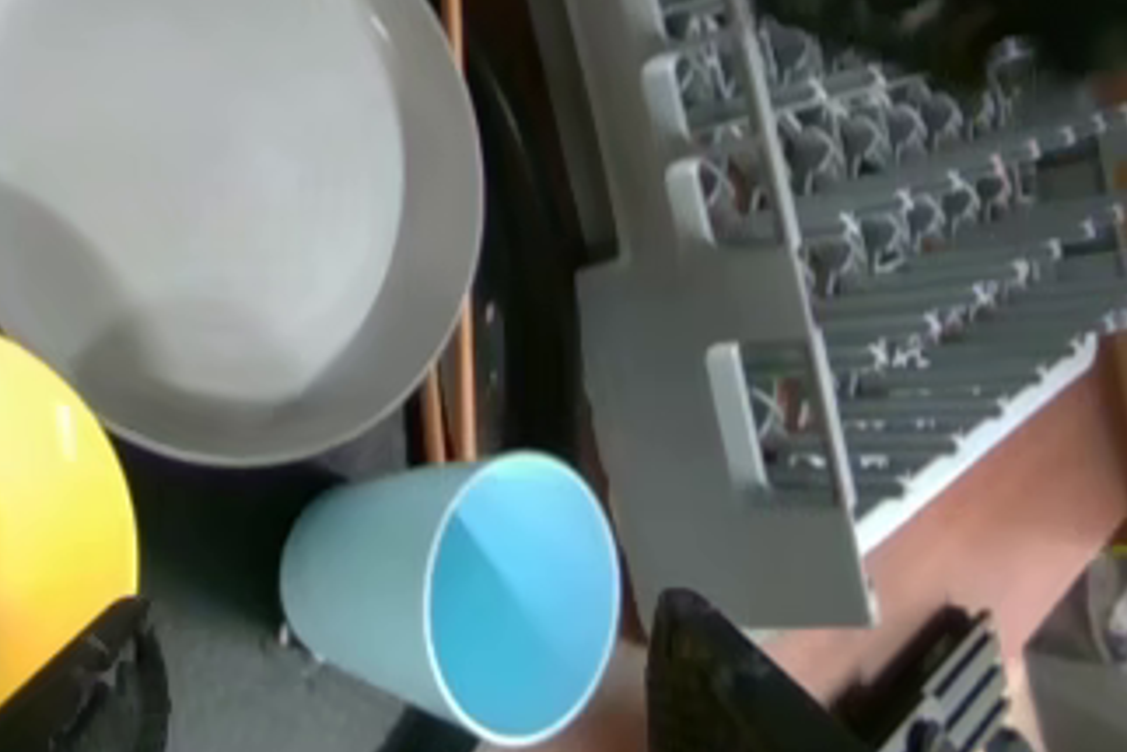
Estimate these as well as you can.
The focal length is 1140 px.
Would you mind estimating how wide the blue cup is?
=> Approximately 0.096 meters
